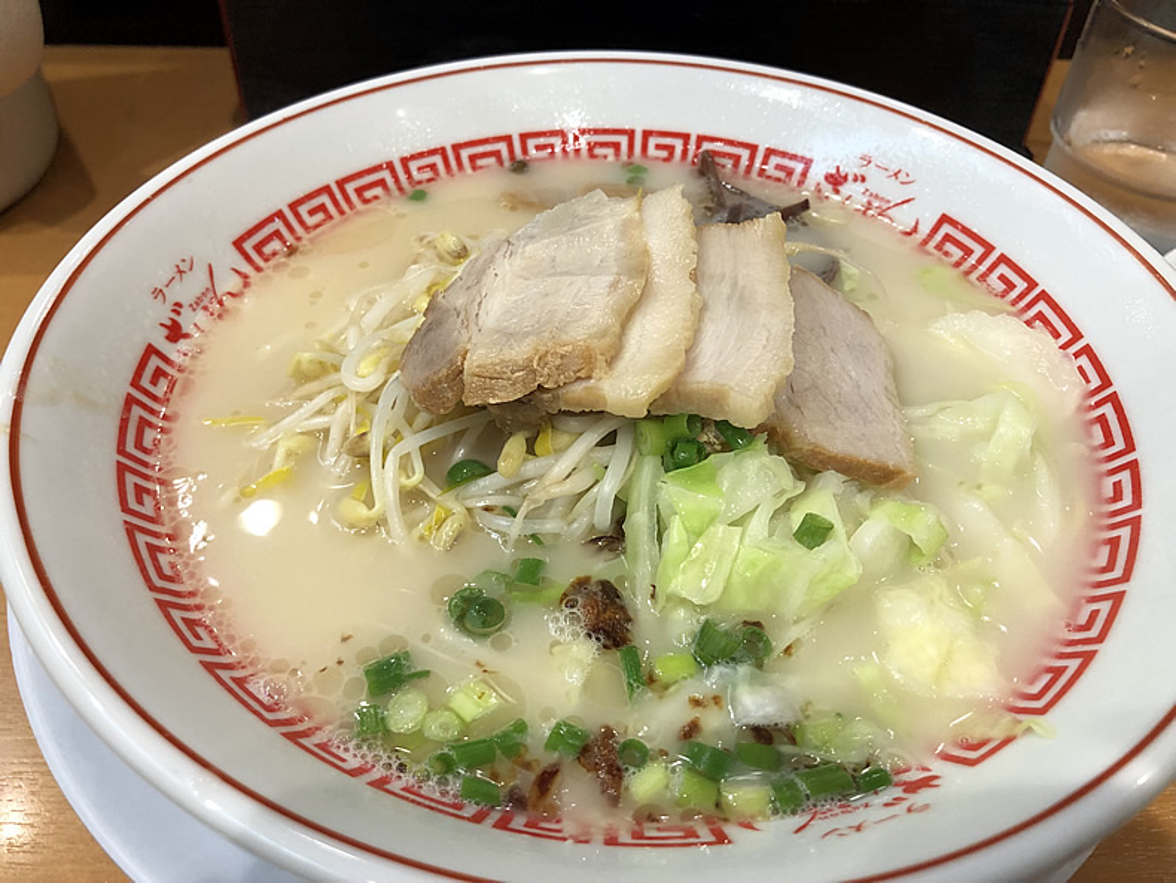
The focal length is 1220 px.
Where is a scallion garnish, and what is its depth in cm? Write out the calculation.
Location: (731, 645)
Opposite edges: (694, 644), (770, 645)
Size in pixels = sqrt((770 - 694)^2 + (645 - 644)^2) = 76 px
Actual size ≈ 1.3 cm
Distance = focal length * actual size / size in pixels = 1220 * 1.3 / 76 = 20.9 cm
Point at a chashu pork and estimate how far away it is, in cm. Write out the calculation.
Location: (532, 307)
Opposite edges: (413, 396), (639, 224)
Size in pixels = sqrt((639 - 413)^2 + (396 - 224)^2) = 284 px
Actual size ≈ 5.3 cm
Distance = focal length * actual size / size in pixels = 1220 * 5.3 / 284 = 22.8 cm
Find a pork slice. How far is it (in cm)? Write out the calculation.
Location: (651, 317)
Opposite edges: (615, 413), (689, 204)
Size in pixels = sqrt((689 - 615)^2 + (413 - 204)^2) = 222 px
Actual size ≈ 4.0 cm
Distance = focal length * actual size / size in pixels = 1220 * 4.0 / 222 = 22.0 cm
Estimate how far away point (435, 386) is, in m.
0.220
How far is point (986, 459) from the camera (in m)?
0.239
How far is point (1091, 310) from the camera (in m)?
0.253
